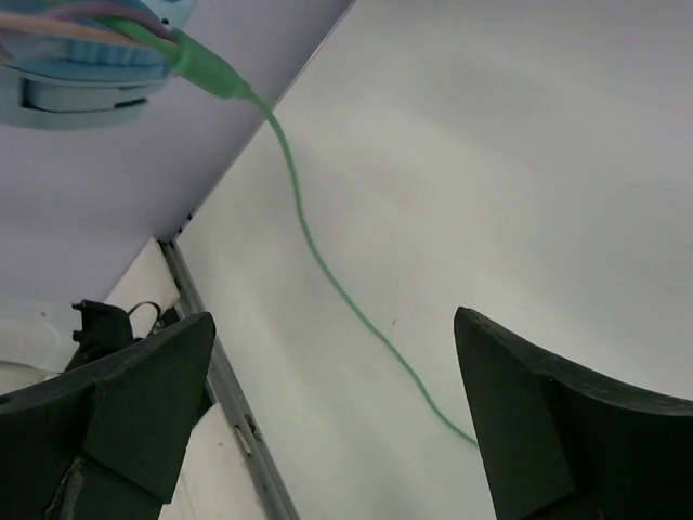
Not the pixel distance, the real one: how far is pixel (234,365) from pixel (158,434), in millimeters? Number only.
431

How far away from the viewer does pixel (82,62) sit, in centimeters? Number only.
15.7

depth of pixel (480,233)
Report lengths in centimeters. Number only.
37.9

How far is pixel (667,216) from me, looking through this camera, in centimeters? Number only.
29.5

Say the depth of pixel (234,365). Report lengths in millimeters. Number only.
518

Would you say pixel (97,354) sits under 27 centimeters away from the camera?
No

